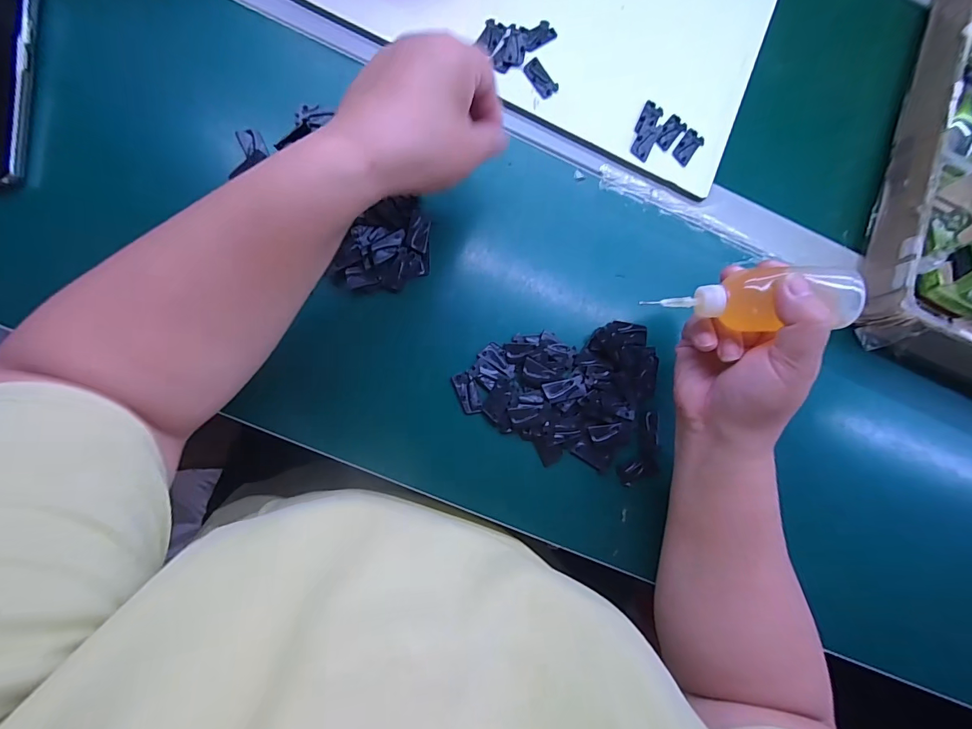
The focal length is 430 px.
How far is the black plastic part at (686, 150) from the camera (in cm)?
38.0
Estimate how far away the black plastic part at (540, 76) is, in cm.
36.7
